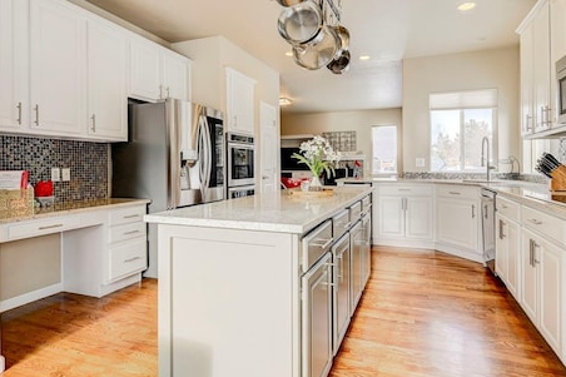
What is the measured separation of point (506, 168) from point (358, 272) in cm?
334

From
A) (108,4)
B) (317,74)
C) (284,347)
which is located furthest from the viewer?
(317,74)

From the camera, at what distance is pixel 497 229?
3112 mm

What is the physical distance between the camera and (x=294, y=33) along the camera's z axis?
6.73 ft

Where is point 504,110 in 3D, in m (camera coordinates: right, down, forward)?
(2.94, -1.03, 4.62)

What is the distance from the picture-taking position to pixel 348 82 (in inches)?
259

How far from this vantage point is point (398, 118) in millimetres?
9359

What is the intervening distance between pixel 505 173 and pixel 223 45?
159 inches

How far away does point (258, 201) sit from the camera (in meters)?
2.24

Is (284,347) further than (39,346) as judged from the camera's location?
No

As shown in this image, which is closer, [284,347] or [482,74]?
[284,347]

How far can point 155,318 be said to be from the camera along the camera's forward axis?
2660 millimetres

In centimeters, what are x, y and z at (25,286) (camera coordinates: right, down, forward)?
(-209, 80, 299)

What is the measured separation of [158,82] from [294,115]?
6.95 metres

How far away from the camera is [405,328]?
2409 millimetres

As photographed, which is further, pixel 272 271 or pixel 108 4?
pixel 108 4

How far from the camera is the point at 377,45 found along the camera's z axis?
453 cm

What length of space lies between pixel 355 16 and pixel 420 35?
3.36 feet

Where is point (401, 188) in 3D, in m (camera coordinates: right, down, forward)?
(1.63, 0.00, 4.81)

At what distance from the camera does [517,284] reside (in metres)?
2.52

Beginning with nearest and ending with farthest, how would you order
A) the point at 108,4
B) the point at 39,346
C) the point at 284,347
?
the point at 284,347, the point at 39,346, the point at 108,4

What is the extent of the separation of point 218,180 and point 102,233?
4.23ft

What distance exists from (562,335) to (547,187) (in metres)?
1.95
